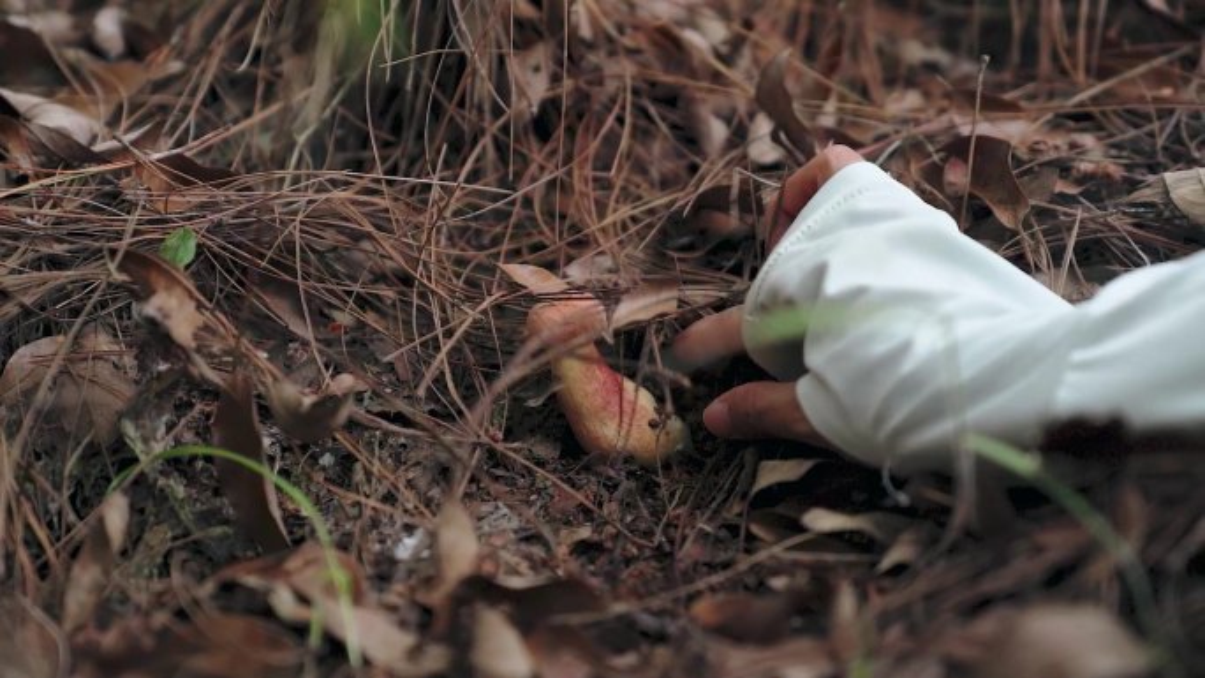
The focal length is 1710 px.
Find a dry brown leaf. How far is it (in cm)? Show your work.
Pixel: (240, 478)
Edges: (231, 374), (268, 552)
Size in pixels = sqrt((268 - 231)^2 + (552 - 374)^2) = 182 px
True size: about 7.6 cm
Depth = focal length * true size / size in pixels = 1710 * 7.6 / 182 = 71.4 cm
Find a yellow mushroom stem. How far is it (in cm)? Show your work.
Pixel: (601, 388)
Edges: (541, 305), (656, 462)
Size in pixels = sqrt((656 - 541)^2 + (462 - 305)^2) = 195 px
True size: about 9.0 cm
Depth = focal length * true size / size in pixels = 1710 * 9.0 / 195 = 78.9 cm
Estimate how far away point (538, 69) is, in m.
0.956
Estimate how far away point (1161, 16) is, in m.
1.079
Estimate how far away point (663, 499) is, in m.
0.776
